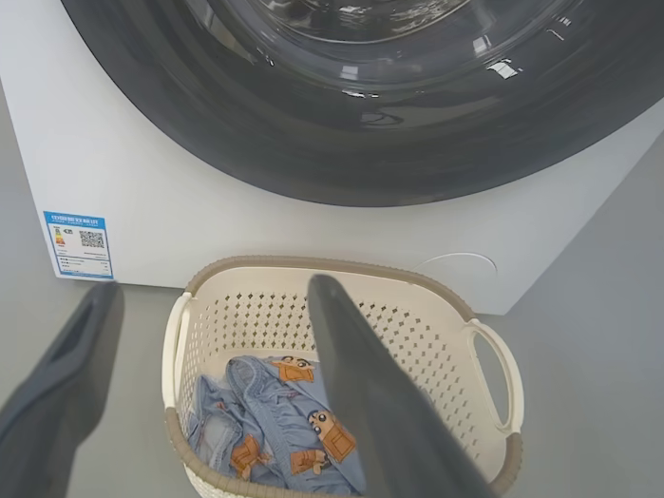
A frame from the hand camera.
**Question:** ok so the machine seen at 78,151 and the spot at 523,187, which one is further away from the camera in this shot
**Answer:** spot at 523,187

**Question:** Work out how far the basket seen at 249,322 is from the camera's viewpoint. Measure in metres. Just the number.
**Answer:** 0.51

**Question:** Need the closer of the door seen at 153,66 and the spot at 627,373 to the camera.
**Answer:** door seen at 153,66

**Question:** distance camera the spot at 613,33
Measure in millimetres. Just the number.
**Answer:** 353

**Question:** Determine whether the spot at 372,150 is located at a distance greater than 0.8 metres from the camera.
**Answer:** nope

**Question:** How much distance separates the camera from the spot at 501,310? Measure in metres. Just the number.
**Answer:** 0.65

